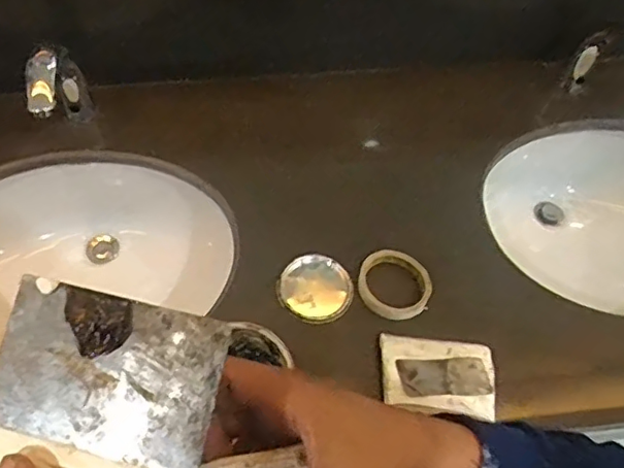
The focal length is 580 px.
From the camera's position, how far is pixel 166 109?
0.881 meters

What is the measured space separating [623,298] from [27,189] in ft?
3.213

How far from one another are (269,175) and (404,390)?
0.415 m

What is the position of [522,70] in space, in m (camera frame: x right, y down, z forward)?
(0.381, -0.298, 1.083)

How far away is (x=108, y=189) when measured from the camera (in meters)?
0.946

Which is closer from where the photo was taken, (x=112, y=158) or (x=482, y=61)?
(x=112, y=158)

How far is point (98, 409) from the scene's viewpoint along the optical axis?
0.723ft

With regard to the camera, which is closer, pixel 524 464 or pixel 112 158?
pixel 524 464

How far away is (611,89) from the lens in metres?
0.972

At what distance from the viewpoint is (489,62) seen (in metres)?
1.140

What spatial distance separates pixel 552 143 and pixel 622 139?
107 millimetres

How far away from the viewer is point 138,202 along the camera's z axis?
0.975 m

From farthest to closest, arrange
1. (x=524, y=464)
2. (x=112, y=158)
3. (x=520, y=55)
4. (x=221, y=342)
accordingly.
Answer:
(x=520, y=55) > (x=112, y=158) > (x=524, y=464) > (x=221, y=342)

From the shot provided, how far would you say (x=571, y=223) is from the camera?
111.9 centimetres

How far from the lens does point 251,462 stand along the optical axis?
0.289 meters

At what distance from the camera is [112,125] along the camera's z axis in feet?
2.890

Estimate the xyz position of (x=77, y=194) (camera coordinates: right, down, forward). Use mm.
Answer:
(-387, -66, 936)

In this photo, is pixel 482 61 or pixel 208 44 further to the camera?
pixel 482 61

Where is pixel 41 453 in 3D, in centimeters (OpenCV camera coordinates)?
(-10.3, 8.4, 21.6)

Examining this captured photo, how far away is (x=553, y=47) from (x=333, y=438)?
923 mm

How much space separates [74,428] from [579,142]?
3.376 ft

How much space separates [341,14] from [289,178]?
257 mm

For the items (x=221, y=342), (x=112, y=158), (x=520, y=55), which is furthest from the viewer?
(x=520, y=55)
